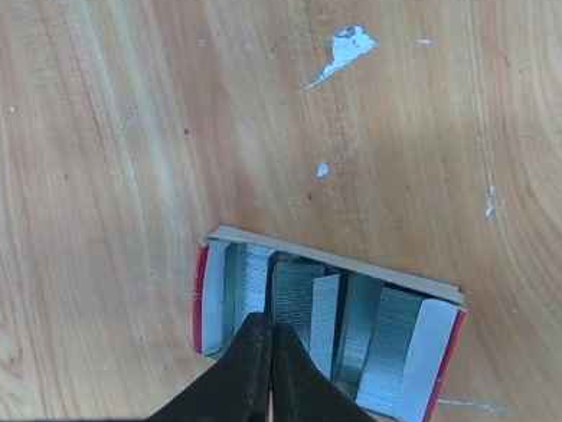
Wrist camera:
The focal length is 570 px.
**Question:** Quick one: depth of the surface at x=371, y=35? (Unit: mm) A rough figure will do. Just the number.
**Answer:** 127

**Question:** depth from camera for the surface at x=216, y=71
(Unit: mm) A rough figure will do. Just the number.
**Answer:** 142

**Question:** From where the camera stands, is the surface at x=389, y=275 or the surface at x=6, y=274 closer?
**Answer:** surface at x=389, y=275

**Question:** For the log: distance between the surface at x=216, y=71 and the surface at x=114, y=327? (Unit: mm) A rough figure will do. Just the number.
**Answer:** 91

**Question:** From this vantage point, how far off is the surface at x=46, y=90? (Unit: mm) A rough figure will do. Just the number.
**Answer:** 162

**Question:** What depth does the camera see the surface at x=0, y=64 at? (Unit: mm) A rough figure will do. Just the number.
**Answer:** 165

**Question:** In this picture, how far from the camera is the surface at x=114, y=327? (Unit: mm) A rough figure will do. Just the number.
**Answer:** 181

